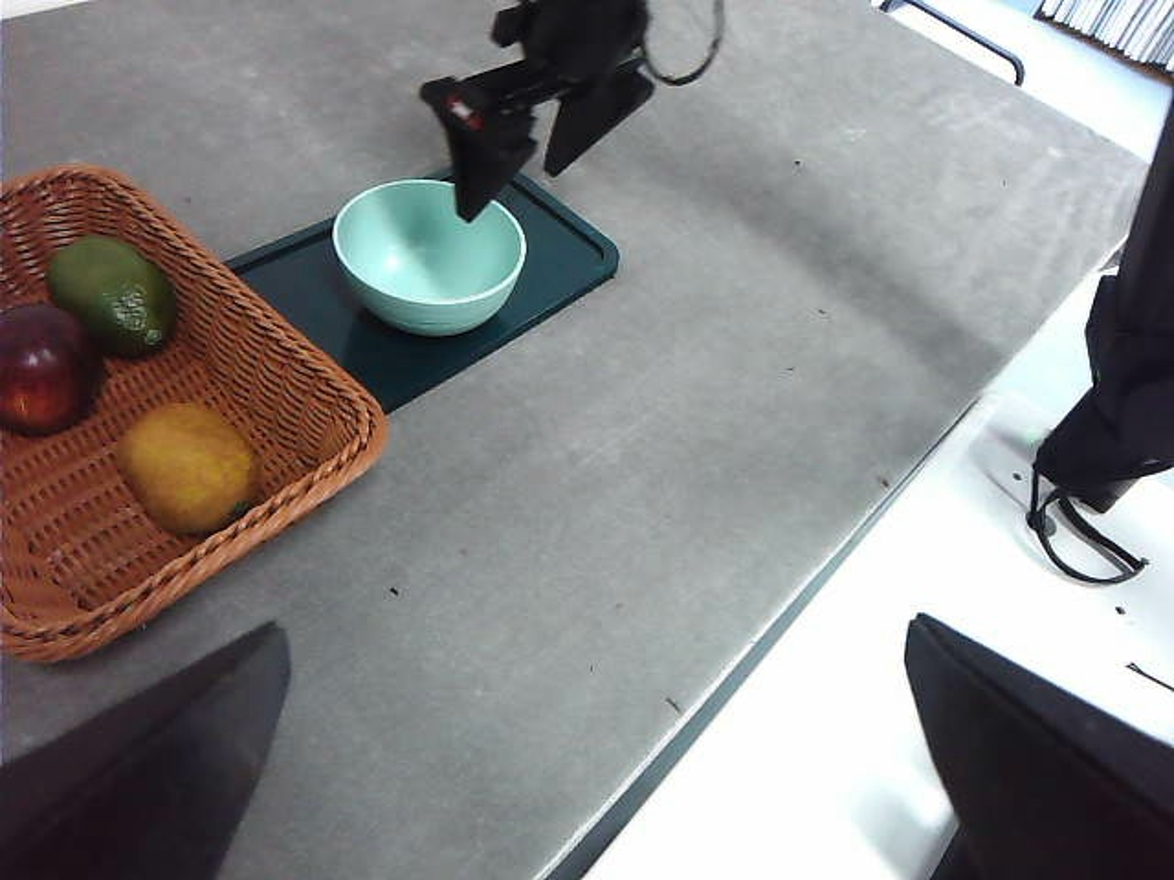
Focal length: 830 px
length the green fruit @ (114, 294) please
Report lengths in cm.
around 7.3 centimeters
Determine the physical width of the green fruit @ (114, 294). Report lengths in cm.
around 4.8 centimeters
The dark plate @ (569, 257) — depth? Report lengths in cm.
around 62.7 centimeters
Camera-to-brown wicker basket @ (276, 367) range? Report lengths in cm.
around 46.0 centimeters
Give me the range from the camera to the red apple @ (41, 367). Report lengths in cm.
around 42.0 centimeters
